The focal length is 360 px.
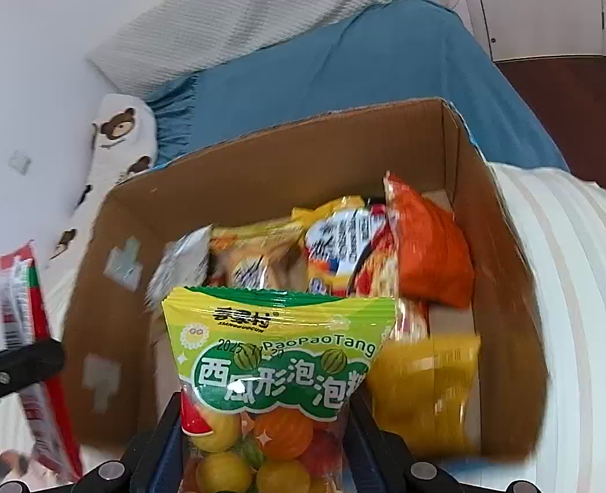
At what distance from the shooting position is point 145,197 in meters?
0.327

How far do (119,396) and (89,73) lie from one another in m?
1.632

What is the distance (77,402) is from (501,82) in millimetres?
1022

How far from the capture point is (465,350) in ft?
0.668

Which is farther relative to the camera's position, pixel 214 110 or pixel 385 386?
pixel 214 110

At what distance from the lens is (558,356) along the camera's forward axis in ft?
0.686

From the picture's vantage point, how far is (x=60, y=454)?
141mm

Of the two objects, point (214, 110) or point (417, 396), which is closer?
point (417, 396)

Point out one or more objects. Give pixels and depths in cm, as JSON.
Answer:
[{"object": "open brown cardboard box", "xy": [286, 159], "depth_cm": 28.6}]

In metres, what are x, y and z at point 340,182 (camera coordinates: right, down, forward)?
(0.032, -0.055, 0.302)

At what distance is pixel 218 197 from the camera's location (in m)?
0.324

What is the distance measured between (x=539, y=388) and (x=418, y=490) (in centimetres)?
11.0

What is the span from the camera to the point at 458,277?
23.1cm

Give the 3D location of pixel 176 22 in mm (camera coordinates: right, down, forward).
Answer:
(-493, -983, 1239)

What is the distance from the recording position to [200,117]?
1.233 metres

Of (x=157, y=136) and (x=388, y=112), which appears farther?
(x=157, y=136)

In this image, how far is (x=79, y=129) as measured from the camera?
1236mm

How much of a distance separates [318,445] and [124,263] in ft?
1.005
